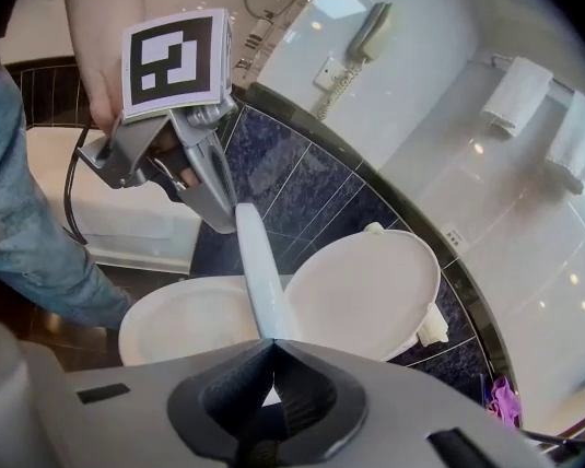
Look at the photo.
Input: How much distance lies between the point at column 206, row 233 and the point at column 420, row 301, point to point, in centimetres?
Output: 74.9
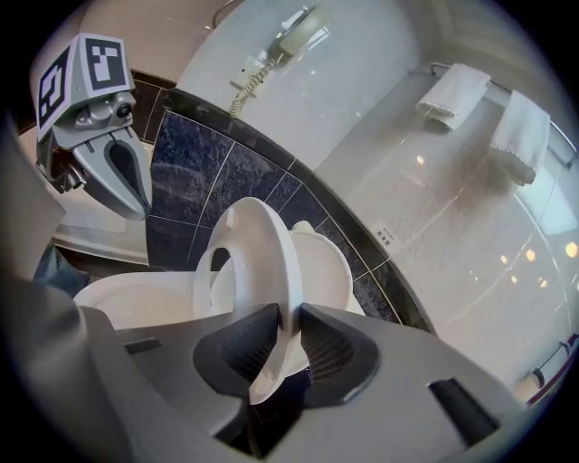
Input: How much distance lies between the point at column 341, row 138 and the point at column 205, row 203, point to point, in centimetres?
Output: 62.4
